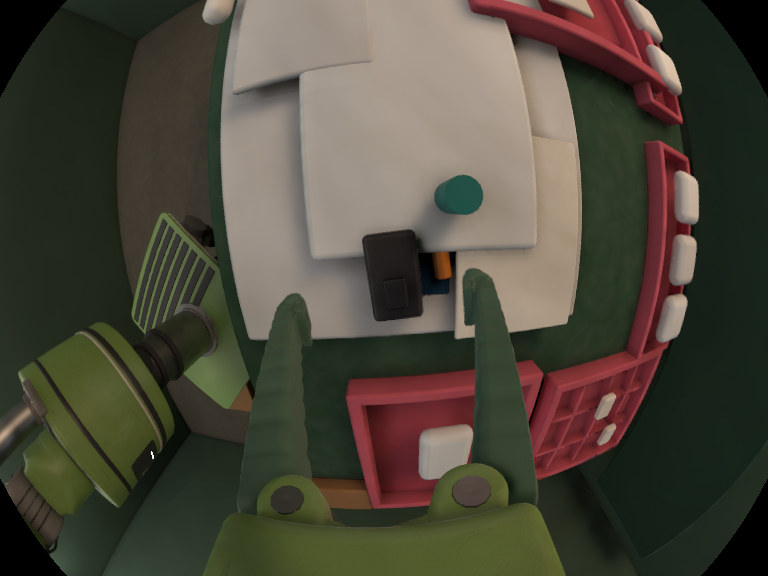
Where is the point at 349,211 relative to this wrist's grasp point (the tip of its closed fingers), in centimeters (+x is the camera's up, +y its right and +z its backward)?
(11.9, -4.9, -11.4)

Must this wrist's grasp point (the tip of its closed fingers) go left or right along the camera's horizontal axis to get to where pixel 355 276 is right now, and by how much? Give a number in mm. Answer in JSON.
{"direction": "left", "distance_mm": 47}

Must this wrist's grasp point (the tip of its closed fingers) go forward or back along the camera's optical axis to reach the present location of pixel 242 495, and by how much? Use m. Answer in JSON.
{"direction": "back", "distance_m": 0.185}

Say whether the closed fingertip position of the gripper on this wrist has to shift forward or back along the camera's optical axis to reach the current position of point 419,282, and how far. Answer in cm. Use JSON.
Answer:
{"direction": "forward", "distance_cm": 13.1}

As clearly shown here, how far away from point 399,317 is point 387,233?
0.123 meters

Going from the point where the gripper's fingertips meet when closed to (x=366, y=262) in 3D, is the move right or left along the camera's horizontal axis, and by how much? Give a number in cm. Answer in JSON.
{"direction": "left", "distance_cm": 2.5}

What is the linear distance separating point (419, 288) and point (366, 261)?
0.084 metres

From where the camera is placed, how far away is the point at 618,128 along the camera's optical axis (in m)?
0.334

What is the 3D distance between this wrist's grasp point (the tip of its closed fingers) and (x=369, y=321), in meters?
0.212

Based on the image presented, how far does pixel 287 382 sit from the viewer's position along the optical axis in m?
0.108

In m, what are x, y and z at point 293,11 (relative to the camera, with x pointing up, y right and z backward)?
(0.470, -0.154, -0.235)

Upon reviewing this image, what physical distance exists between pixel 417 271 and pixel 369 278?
0.223ft

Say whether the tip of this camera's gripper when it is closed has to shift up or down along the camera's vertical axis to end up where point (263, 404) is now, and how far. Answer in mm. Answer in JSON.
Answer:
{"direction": "down", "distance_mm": 35}

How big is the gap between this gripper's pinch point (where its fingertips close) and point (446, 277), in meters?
0.180

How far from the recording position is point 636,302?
1.493 ft

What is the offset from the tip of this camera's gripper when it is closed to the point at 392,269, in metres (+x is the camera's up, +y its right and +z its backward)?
(0.038, 0.011, -0.123)

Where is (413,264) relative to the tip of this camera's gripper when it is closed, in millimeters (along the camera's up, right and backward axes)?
(45, 40, -120)

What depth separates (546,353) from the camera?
488 mm

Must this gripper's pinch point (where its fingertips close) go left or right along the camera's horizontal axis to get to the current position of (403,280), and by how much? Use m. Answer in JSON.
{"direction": "right", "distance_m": 0.026}

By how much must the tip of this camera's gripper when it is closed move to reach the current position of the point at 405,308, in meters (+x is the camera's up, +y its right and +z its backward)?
(-0.017, 0.031, -0.140)
